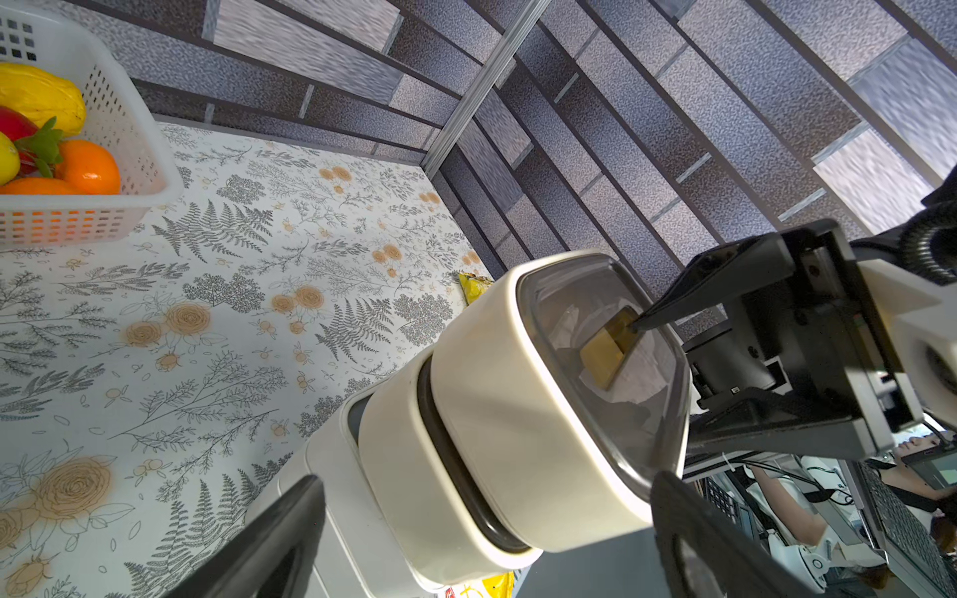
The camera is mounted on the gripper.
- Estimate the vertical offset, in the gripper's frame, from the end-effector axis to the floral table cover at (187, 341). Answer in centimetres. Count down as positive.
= 12.7
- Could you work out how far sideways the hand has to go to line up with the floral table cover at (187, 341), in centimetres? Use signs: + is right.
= -33.6
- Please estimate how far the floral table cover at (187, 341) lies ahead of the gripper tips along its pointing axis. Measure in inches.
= 10.1
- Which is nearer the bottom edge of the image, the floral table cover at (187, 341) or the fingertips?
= the fingertips
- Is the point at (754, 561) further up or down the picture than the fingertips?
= down
